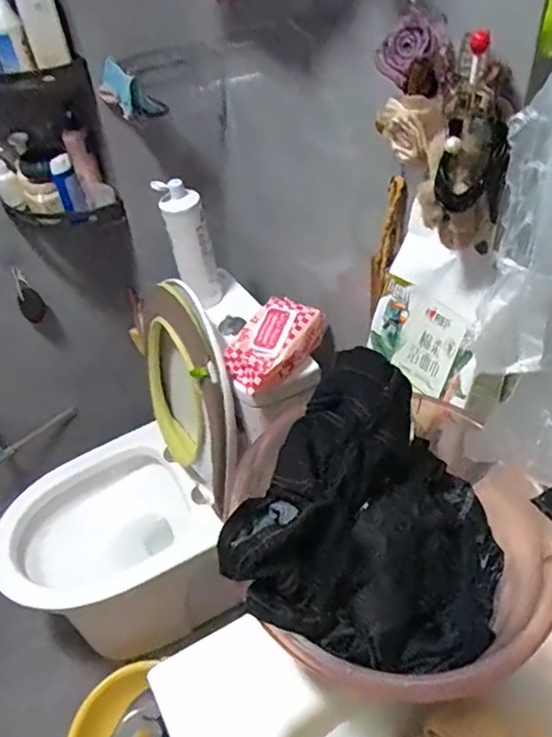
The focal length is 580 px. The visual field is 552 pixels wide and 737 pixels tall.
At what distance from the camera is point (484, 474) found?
2.414ft

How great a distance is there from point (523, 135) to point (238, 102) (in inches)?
32.49

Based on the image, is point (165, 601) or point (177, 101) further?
point (165, 601)

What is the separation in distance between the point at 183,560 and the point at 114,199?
0.776 m

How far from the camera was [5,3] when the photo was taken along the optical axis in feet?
3.346

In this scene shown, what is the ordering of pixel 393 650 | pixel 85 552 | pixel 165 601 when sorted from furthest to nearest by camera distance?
pixel 85 552 > pixel 165 601 > pixel 393 650

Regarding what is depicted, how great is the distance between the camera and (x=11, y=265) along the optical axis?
56.28 inches

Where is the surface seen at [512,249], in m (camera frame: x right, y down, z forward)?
(0.171, -0.086, 0.418)

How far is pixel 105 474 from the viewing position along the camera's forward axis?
53.14 inches

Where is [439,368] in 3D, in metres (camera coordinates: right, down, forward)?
(0.208, 0.001, 0.735)

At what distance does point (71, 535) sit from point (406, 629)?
98.5 cm

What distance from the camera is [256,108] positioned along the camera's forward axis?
1.050 metres

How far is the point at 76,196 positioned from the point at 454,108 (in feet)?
2.780

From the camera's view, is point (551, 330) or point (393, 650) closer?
point (551, 330)

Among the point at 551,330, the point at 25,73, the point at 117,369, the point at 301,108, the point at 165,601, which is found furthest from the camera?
the point at 117,369

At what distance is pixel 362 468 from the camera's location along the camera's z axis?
1.997 feet

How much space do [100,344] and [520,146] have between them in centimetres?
162.6

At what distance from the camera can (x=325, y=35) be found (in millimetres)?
925

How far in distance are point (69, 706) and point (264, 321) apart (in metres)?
1.079

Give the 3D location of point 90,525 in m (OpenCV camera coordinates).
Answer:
(-0.430, 0.364, 1.343)

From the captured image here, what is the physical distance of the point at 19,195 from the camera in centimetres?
124.6

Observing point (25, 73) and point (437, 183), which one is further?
point (25, 73)

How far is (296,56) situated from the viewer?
3.125 feet
